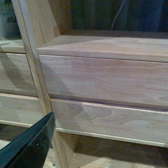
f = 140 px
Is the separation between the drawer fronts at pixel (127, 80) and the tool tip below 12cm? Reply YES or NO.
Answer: NO
